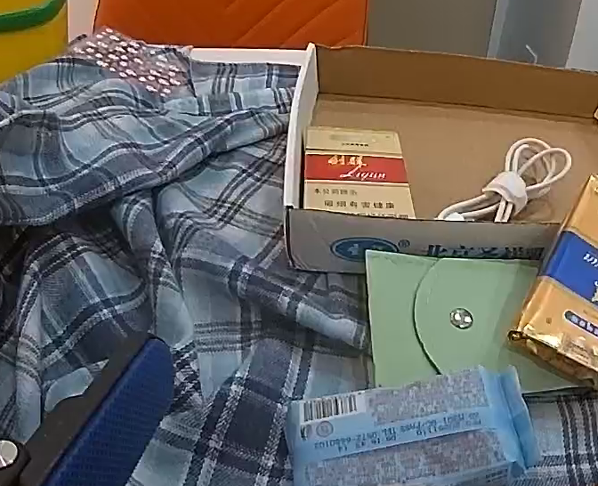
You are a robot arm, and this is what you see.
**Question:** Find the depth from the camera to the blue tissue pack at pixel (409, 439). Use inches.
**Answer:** 6.6 inches

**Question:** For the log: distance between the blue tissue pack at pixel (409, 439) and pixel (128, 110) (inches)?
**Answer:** 10.3 inches

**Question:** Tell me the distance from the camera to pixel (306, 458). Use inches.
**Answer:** 6.8 inches

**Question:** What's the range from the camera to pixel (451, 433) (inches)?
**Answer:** 6.5 inches

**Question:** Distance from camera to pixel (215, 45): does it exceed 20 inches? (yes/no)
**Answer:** yes

